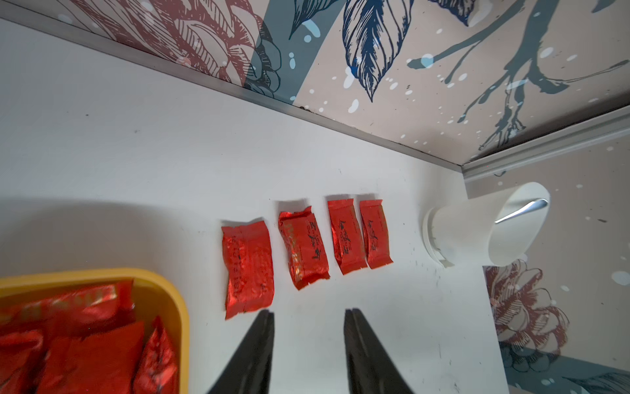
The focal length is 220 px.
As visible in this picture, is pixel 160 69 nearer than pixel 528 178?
Yes

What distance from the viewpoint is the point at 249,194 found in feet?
0.97

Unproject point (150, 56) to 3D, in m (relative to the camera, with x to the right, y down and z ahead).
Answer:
(-0.211, -0.167, 0.290)

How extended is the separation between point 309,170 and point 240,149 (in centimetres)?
10.9

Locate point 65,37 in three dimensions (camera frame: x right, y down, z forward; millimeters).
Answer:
(-281, -166, 251)

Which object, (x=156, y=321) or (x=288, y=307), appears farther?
(x=288, y=307)

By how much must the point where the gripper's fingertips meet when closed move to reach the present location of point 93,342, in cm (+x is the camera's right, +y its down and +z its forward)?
(-17.0, 5.9, 7.7)

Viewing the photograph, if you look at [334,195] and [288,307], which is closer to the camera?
[288,307]

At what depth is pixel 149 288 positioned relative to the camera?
18.6cm

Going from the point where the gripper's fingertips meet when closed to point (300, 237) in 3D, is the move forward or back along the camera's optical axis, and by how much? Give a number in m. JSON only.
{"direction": "forward", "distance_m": 0.195}

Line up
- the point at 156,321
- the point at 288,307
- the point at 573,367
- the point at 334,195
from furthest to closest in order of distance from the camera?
1. the point at 573,367
2. the point at 334,195
3. the point at 288,307
4. the point at 156,321

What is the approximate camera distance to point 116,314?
0.618 ft

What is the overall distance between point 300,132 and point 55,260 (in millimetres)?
307

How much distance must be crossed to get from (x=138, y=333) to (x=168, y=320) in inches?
1.08

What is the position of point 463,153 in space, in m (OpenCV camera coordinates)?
(0.425, -0.102, 0.615)

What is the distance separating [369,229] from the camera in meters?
0.37

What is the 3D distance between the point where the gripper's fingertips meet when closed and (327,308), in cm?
23.9

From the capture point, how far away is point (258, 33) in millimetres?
289

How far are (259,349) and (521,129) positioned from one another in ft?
2.44

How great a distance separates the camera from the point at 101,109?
9.37 inches

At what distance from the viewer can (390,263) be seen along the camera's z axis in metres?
0.38

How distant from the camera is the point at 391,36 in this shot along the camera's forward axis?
1.028ft

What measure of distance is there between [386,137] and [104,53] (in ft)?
1.60

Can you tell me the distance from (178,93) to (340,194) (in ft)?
0.88

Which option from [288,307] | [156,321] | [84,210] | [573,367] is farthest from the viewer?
[573,367]

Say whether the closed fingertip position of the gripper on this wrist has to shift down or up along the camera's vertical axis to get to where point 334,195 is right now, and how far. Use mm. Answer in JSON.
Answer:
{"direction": "up", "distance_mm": 45}

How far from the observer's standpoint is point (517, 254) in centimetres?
38.6
